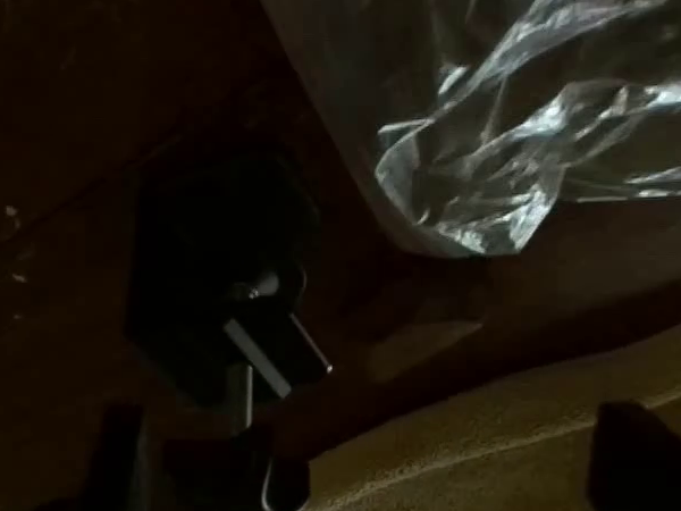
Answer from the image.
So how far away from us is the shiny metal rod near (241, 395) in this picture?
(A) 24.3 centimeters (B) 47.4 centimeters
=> A
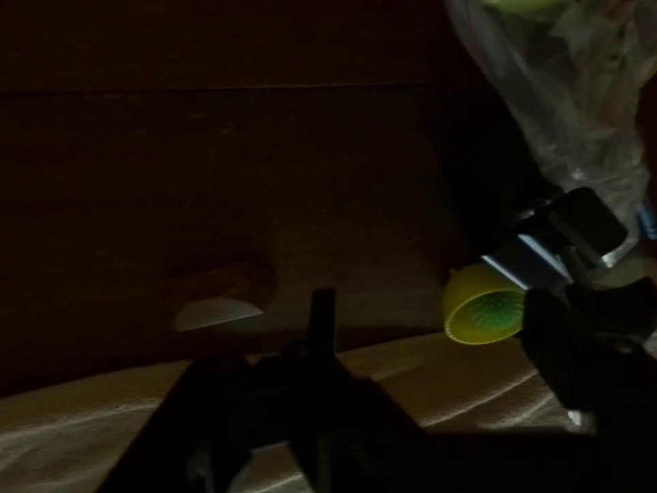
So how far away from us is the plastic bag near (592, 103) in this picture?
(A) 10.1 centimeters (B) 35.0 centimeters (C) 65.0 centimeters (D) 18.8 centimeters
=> D
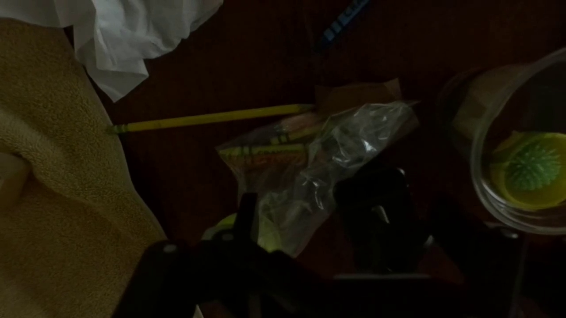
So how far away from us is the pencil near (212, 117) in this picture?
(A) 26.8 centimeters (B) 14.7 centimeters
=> A
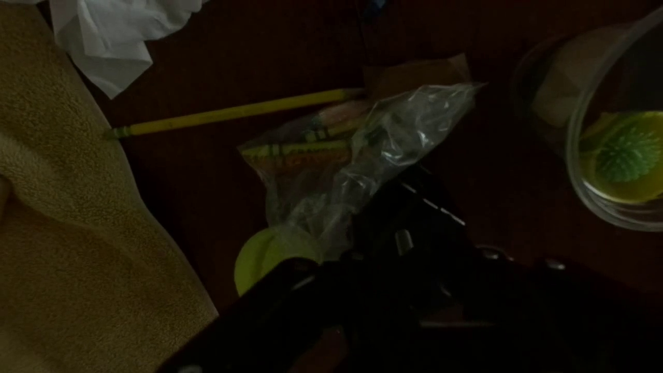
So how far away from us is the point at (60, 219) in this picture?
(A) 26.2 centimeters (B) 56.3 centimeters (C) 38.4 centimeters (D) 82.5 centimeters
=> A
